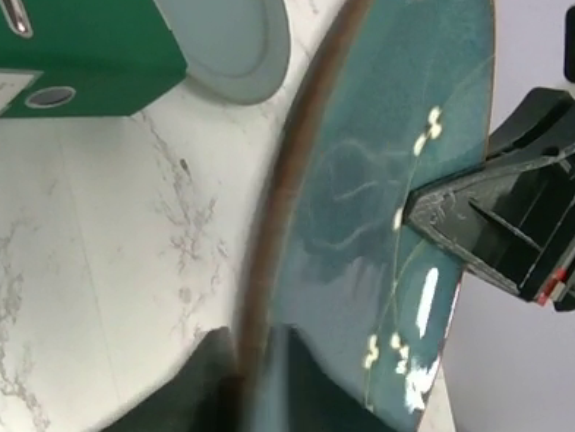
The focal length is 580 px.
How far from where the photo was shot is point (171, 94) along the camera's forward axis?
479mm

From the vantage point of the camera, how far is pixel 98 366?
362 mm

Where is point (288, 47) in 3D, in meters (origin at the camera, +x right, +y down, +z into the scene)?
(0.001, -0.170, 0.602)

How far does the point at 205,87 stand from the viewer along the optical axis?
487mm

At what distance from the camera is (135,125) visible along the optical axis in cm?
43.9

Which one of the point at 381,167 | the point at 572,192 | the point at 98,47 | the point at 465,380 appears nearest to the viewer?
the point at 381,167

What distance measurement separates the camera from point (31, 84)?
316mm

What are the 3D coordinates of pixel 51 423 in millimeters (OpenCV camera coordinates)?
(-142, 125, 328)

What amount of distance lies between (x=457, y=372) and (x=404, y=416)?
61.9 cm

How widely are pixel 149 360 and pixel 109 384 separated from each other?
0.038 metres

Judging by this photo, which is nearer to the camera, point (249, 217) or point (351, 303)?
point (351, 303)

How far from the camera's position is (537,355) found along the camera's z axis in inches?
30.63

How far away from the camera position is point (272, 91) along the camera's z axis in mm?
560

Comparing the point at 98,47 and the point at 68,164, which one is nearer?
the point at 98,47

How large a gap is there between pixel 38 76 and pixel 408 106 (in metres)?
0.208

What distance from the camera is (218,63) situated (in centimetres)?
51.7

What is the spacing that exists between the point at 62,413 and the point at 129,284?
3.92 inches

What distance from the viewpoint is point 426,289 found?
10.60 inches

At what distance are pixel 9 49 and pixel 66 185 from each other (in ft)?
0.362

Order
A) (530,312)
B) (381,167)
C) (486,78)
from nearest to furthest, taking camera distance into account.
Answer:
(381,167), (486,78), (530,312)

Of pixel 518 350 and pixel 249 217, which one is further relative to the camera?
pixel 518 350

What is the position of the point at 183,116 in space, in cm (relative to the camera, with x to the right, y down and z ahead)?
(-8.7, -8.2, 48.4)

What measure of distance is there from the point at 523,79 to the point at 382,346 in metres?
0.627
